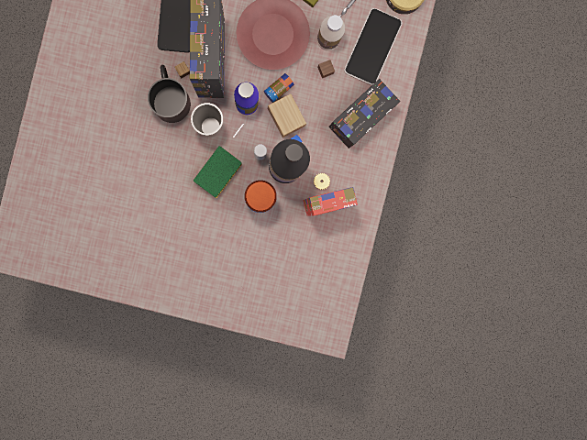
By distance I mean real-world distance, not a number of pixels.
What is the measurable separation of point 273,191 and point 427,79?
1258 mm

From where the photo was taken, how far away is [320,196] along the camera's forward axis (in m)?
1.253

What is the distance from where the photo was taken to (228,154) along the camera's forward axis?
137.7 centimetres

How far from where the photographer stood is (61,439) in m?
2.263

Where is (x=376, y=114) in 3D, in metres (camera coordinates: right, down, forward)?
(0.175, -0.223, 1.352)

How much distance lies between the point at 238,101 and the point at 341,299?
49.1 centimetres

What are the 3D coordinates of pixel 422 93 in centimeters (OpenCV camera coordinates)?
(46.8, -46.2, 234.0)

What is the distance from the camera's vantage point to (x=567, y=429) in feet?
7.799

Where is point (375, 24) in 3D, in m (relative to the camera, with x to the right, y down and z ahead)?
(0.181, -0.434, 1.420)

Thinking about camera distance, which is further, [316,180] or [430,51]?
[430,51]

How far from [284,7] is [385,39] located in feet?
0.769

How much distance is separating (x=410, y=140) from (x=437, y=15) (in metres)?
0.468

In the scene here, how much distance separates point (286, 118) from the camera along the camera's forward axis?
137.3 centimetres

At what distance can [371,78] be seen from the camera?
4.658 feet

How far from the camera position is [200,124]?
1383 mm

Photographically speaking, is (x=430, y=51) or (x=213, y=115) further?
(x=430, y=51)

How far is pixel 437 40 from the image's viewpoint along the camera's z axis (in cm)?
234.3

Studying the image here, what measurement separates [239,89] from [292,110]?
15.6cm

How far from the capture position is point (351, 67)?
1417 mm

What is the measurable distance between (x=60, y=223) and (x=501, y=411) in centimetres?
174.5
